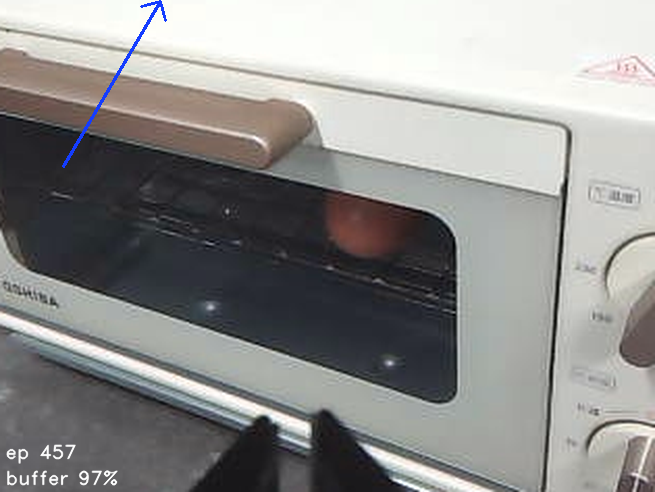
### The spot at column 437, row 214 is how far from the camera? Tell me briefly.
29.6 cm or so.

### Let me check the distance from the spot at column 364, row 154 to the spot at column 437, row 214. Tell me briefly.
Just about 3.0 cm.

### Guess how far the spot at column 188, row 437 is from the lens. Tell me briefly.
43.9 cm, roughly.

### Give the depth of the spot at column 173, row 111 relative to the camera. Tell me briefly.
That's 29.1 cm.

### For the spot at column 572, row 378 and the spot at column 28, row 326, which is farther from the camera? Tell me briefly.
The spot at column 28, row 326.

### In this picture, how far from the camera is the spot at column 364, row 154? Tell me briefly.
It's about 29.3 cm away.

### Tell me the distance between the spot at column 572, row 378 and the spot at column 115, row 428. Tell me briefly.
Estimated: 23.2 cm.

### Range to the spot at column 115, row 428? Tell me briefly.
I'd say 44.6 cm.

